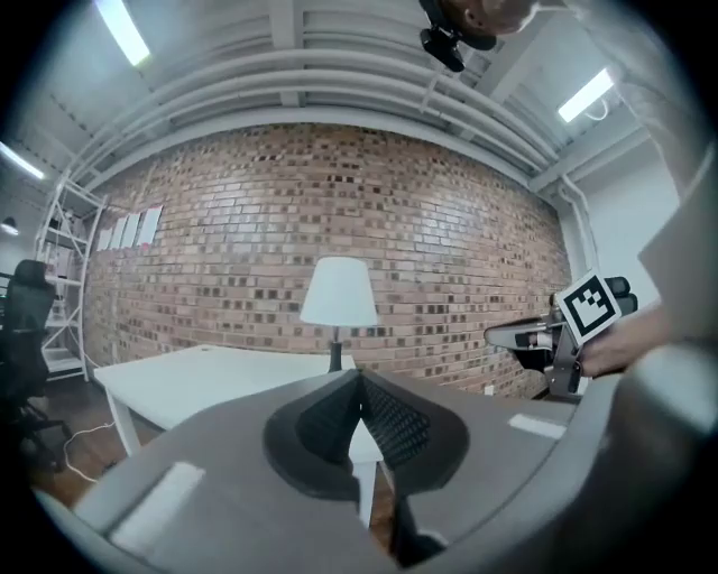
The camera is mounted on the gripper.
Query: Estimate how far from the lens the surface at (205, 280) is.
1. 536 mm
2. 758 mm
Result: 2
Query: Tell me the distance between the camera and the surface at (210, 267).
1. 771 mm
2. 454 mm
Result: 1
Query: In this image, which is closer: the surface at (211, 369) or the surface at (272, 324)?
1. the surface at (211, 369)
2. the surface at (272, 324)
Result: 1
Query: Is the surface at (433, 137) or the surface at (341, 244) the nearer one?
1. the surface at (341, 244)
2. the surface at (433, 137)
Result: 1
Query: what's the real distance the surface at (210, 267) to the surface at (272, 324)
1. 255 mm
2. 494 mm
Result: 2
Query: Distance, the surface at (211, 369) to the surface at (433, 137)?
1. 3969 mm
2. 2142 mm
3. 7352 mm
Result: 2
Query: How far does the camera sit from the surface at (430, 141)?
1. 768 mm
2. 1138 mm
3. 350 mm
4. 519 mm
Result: 2
